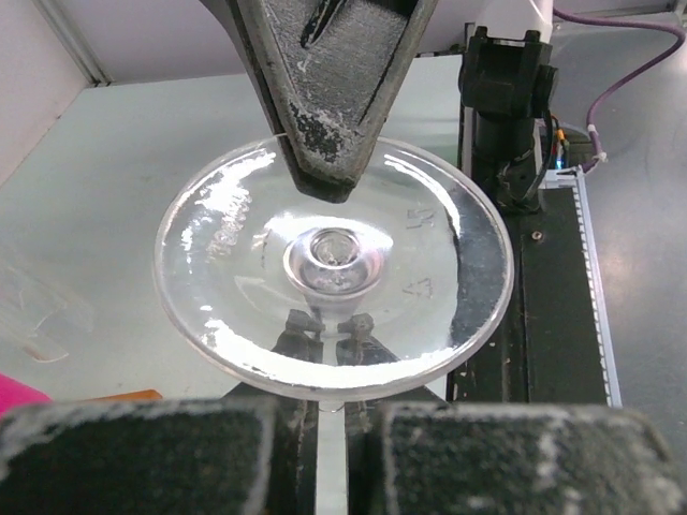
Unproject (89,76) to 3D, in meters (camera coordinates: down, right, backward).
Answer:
(-0.366, -0.514, -0.927)

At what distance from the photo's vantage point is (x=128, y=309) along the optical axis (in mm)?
520

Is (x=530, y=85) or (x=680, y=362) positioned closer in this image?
(x=680, y=362)

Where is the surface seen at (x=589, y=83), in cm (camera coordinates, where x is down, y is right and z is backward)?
(-22.8, 32.2, -59.8)

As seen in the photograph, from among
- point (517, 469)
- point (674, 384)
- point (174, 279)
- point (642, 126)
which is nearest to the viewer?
point (517, 469)

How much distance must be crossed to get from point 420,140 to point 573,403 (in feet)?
1.202

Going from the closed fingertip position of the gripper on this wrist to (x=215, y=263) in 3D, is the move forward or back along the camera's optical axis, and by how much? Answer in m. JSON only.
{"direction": "back", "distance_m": 0.064}

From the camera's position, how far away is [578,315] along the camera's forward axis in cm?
40.7

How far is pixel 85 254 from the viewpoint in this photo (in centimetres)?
59.0

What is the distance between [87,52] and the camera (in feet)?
2.944

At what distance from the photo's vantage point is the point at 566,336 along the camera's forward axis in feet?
1.304

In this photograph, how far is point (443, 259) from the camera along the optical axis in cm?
9.0

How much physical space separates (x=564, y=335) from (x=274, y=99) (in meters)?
0.375

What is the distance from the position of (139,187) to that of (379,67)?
628mm

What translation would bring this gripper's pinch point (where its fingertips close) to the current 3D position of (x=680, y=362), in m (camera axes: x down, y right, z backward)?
(0.066, 0.274, -0.219)

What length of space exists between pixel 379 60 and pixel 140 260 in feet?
1.733

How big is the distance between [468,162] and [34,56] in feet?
2.586

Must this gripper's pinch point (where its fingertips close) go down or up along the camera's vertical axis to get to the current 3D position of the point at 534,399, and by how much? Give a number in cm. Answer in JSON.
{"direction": "down", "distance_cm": 9.7}

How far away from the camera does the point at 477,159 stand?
0.530 m

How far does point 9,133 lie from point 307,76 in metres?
0.887

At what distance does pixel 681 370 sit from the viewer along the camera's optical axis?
36.4 cm

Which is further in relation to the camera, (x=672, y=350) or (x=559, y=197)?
(x=559, y=197)

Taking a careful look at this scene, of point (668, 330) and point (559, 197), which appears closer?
point (668, 330)

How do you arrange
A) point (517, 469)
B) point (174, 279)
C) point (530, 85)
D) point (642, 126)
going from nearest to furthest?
point (517, 469), point (174, 279), point (530, 85), point (642, 126)

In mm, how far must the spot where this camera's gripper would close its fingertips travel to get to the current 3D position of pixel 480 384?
282

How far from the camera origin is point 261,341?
74mm

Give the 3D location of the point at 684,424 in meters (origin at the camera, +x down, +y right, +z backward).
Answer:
(0.125, 0.255, -0.341)
